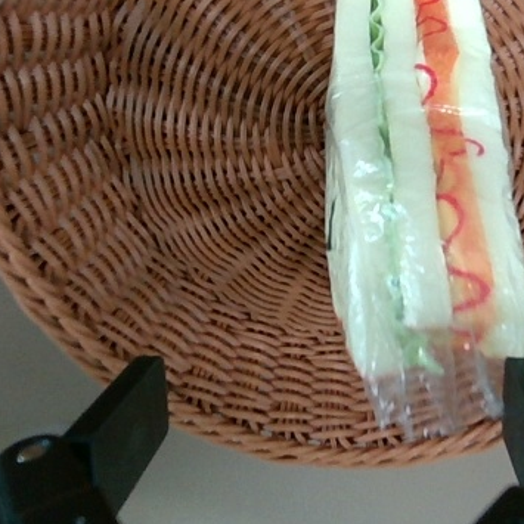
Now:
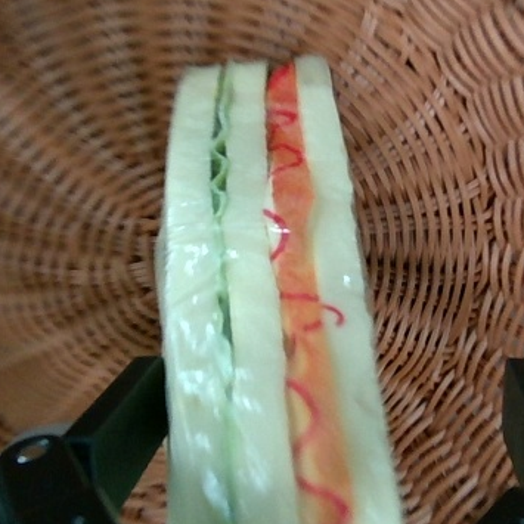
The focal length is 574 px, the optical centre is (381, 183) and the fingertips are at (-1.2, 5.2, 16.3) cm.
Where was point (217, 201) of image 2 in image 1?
[377, 58]
